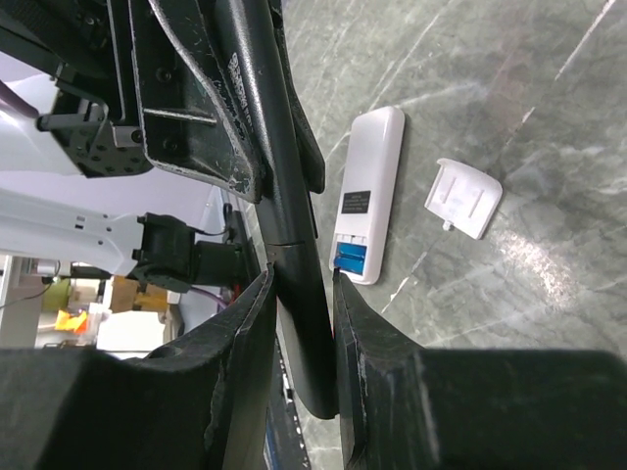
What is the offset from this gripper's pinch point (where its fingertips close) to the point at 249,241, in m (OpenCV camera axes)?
(-0.097, -0.006, 0.403)

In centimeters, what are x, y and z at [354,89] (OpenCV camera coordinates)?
(3.2, -13.5, 36.3)

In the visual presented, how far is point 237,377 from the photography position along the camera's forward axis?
7.6 cm

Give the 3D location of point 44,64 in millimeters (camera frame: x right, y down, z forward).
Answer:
(-167, -102, 230)

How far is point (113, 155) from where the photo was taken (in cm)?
27.8

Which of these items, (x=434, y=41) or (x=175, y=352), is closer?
(x=175, y=352)

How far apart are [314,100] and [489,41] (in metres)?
0.24

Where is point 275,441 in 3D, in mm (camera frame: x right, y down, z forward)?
(-45, 210, 386)

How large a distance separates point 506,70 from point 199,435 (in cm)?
23.5

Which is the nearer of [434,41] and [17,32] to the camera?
[17,32]

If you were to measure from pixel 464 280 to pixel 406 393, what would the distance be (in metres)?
0.19

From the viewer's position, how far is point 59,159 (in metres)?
0.28

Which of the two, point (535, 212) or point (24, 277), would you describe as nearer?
point (535, 212)

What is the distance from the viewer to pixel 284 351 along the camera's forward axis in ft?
1.32

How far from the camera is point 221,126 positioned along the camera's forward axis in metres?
0.14

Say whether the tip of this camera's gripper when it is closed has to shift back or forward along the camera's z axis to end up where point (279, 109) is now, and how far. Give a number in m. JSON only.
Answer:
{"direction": "back", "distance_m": 0.021}

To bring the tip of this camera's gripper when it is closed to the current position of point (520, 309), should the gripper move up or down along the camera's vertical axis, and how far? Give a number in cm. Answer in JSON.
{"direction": "down", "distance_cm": 1.9}

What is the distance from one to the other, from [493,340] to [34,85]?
13.52 inches

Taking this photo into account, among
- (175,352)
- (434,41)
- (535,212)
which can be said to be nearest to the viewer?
(175,352)

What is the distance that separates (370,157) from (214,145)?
0.524ft

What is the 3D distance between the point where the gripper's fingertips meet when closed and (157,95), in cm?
10.4

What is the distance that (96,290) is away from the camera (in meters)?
2.77

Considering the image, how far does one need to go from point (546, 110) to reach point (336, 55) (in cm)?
26.7

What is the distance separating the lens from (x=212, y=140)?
152mm

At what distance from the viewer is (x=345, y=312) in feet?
0.34

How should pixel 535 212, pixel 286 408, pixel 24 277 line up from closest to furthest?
pixel 535 212
pixel 286 408
pixel 24 277

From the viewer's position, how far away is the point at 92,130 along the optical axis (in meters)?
0.27
